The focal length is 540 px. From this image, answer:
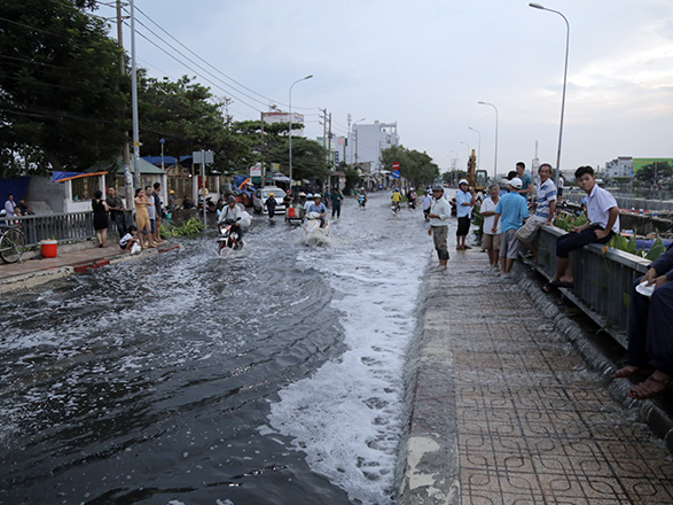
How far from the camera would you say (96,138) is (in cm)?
2241

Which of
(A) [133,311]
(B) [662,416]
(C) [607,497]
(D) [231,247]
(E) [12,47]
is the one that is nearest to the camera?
(C) [607,497]

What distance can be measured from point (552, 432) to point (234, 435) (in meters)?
2.40

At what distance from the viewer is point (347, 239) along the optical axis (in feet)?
65.2

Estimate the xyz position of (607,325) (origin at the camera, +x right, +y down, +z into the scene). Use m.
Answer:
(2.52, 0.68, 5.00)

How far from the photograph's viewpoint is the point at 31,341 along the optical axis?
265 inches

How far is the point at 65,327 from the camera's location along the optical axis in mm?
7371

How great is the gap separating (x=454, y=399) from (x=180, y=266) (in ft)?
32.8

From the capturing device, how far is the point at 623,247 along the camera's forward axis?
206 inches

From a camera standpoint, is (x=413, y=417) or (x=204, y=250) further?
(x=204, y=250)

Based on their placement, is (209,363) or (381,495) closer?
(381,495)

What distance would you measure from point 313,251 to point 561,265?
1012cm

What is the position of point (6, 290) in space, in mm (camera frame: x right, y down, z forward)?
(-6124, 713, 9884)

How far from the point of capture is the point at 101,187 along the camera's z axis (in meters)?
22.0

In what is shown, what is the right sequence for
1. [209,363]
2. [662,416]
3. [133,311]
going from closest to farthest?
[662,416]
[209,363]
[133,311]

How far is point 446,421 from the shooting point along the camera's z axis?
3994mm

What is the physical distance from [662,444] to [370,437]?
2.00 m

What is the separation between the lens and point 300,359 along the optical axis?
20.2ft

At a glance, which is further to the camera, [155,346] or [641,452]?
[155,346]

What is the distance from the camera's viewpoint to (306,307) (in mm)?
8903

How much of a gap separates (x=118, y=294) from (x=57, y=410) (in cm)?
523

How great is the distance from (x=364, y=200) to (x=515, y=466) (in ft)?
136

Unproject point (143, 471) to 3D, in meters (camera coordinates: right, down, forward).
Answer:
(-1.35, 1.53, 3.74)
